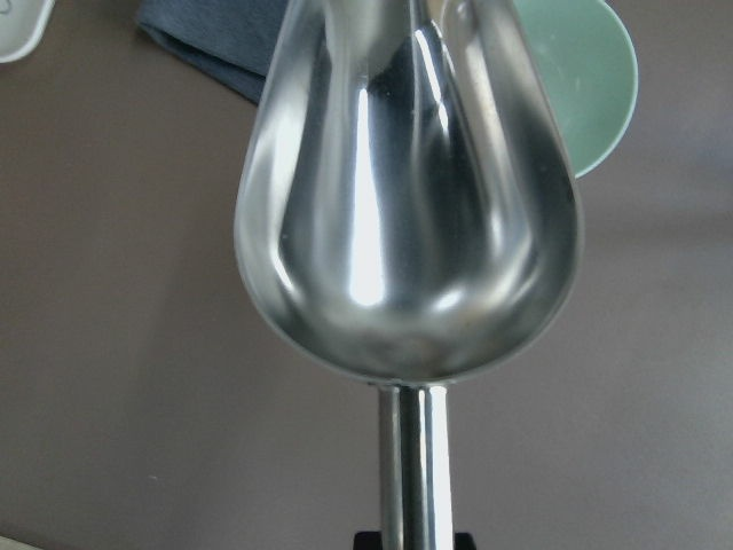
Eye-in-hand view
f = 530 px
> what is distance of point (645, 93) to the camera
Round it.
41 centimetres.
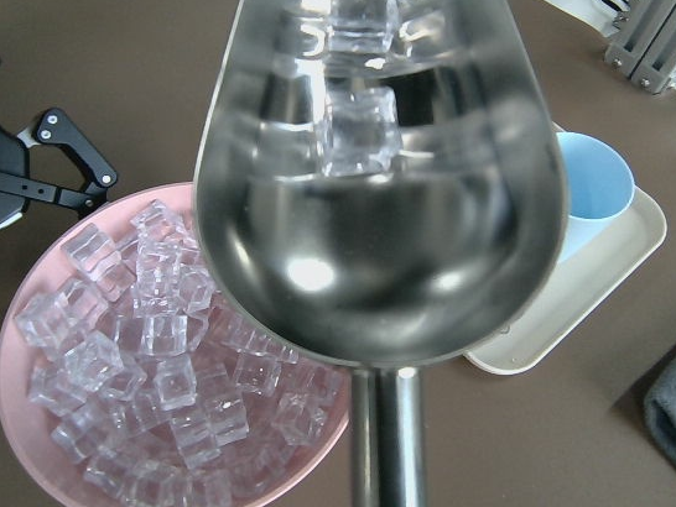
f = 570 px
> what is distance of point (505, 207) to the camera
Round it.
15 centimetres.
